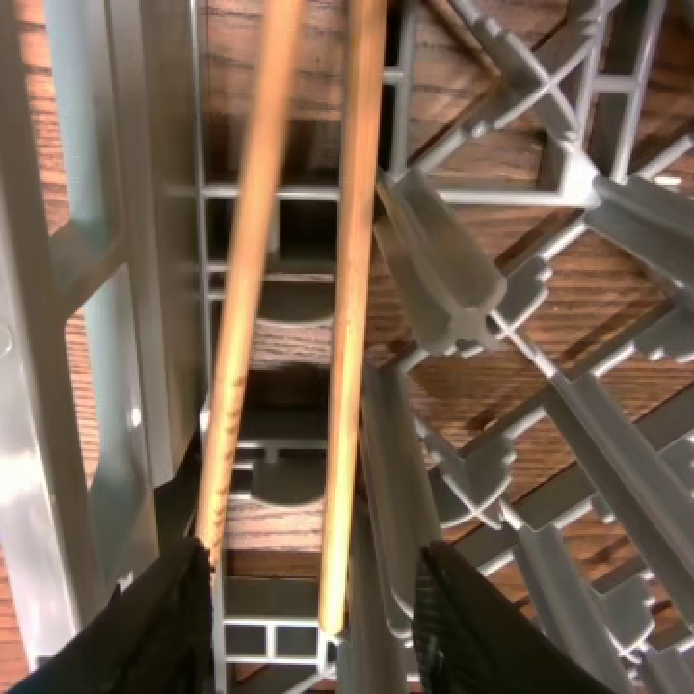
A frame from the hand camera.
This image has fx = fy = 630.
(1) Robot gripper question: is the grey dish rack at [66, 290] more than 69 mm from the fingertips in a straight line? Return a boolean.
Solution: False
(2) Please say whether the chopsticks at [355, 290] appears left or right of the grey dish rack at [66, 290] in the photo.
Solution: Right
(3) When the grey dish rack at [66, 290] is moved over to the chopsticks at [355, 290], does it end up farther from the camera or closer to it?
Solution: Farther
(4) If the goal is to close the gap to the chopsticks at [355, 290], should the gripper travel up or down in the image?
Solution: Up
